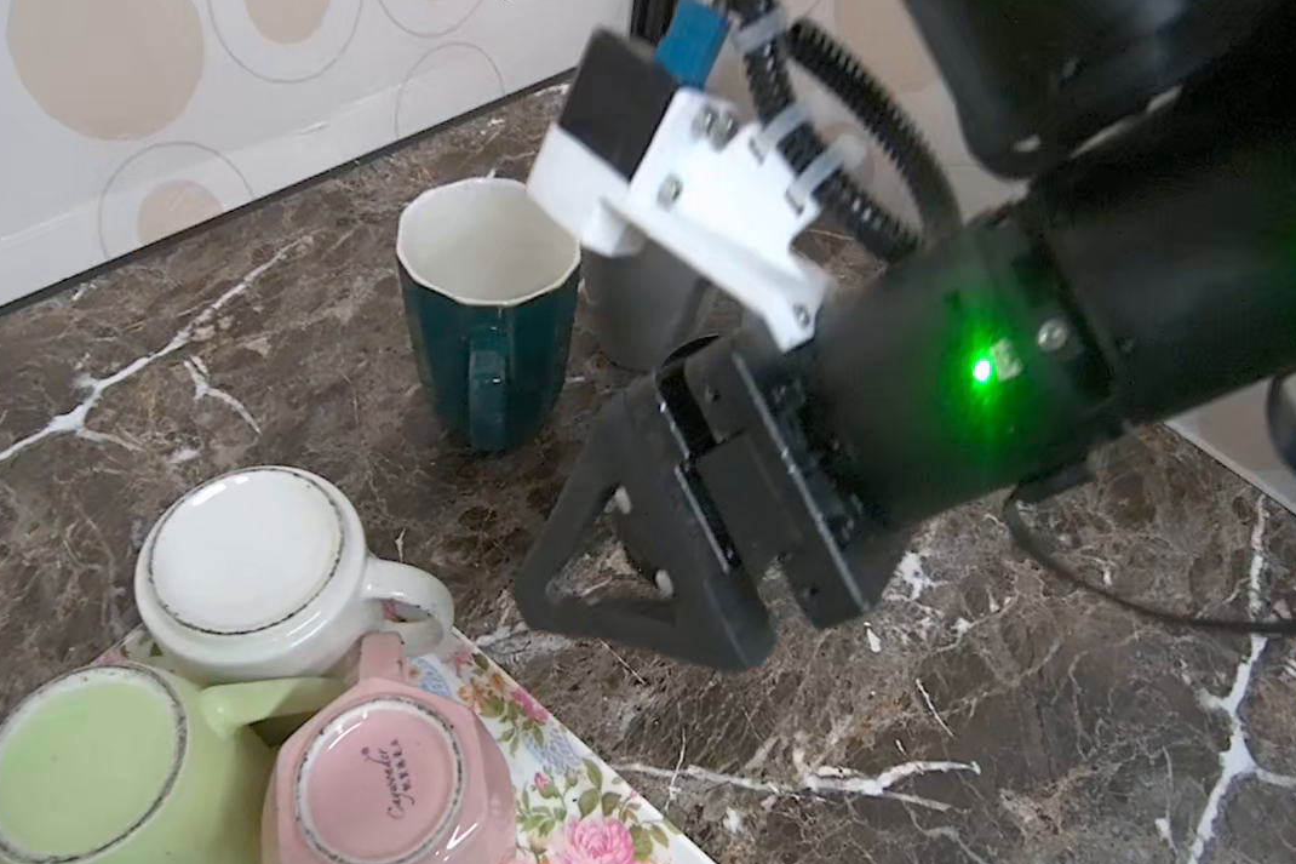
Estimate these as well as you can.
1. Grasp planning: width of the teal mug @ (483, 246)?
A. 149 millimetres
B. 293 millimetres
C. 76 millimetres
C
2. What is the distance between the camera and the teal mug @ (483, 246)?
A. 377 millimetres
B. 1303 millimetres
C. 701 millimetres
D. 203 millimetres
A
